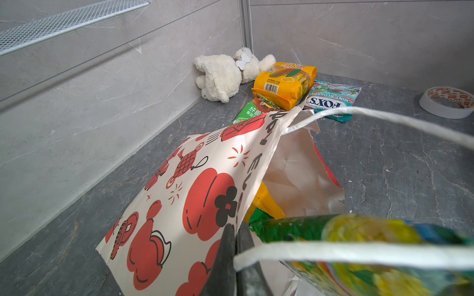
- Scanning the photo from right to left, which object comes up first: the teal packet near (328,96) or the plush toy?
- the teal packet
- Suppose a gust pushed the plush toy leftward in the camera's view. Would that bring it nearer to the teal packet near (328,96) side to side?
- no
